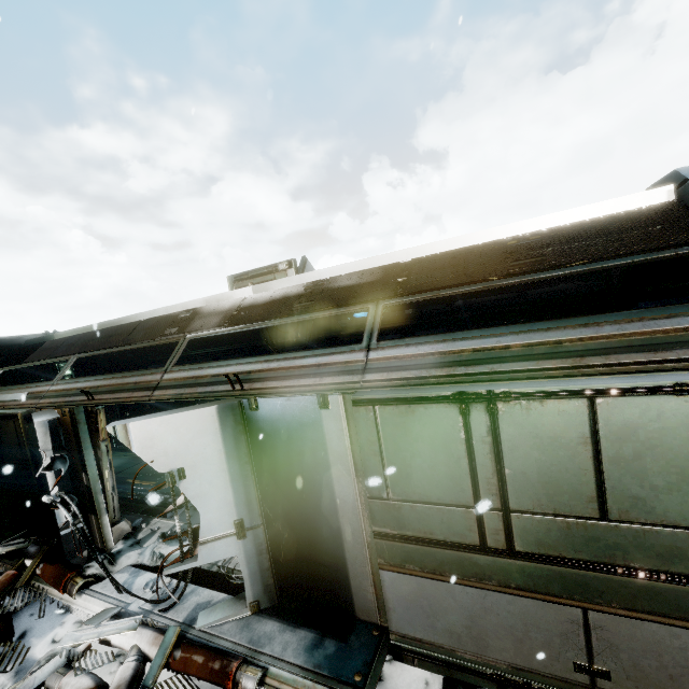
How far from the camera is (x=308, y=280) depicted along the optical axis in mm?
7078

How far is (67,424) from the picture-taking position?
6.20 metres

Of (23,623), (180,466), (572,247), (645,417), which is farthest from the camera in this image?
(23,623)

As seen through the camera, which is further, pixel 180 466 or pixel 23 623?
pixel 23 623

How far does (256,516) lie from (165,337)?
201 inches

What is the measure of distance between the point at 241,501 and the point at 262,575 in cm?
101

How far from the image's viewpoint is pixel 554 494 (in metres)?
2.79

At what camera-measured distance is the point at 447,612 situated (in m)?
3.35

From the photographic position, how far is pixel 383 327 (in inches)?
427

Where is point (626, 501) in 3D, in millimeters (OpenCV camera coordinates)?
(2115, 1177, 2588)

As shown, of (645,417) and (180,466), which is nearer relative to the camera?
(645,417)

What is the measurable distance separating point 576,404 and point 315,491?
2818 mm

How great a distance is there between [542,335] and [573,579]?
2.05m

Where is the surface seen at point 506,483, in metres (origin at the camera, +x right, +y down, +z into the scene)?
(1.38, 1.19, 2.94)

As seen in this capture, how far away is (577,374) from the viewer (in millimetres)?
2846

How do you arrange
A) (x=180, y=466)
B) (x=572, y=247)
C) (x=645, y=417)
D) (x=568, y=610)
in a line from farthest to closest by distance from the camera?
1. (x=572, y=247)
2. (x=180, y=466)
3. (x=568, y=610)
4. (x=645, y=417)

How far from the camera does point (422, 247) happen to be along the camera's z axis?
237 inches

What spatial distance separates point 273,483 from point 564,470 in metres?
3.13

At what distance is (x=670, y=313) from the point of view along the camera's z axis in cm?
282

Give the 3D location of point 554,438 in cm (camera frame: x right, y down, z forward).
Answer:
(167, 75, 273)

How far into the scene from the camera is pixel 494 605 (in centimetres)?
314

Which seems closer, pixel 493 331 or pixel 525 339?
pixel 525 339

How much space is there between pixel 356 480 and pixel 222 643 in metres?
2.53
